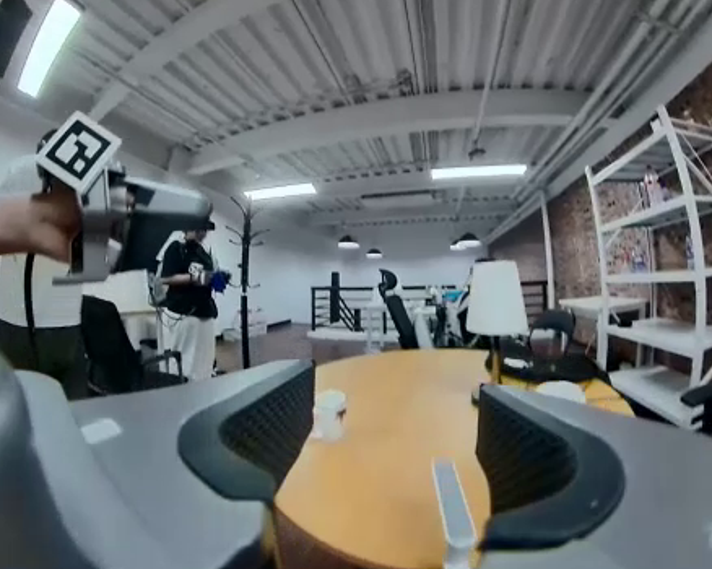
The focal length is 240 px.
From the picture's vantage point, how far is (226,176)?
3868mm

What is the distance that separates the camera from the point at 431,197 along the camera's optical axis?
4110mm

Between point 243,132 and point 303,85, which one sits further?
point 243,132

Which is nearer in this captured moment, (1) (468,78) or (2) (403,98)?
(1) (468,78)

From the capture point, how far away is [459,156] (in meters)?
3.178

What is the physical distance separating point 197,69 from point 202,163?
1.566 metres

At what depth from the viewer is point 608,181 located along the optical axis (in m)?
1.281

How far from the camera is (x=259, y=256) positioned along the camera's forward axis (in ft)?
16.582

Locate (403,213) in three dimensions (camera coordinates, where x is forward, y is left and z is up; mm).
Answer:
(4551, -922, 1375)

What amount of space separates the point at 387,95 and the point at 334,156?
1.508m

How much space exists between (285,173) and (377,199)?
5.764 feet

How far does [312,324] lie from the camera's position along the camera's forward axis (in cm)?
481.0

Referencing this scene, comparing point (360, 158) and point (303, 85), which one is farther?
point (360, 158)

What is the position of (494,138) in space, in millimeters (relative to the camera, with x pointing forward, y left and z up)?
(2541, -1809, 1902)

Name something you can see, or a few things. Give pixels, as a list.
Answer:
- handle (454,503)

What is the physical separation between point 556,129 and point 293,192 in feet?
12.296

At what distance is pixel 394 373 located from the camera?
876 millimetres

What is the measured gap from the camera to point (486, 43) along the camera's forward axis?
120.1cm
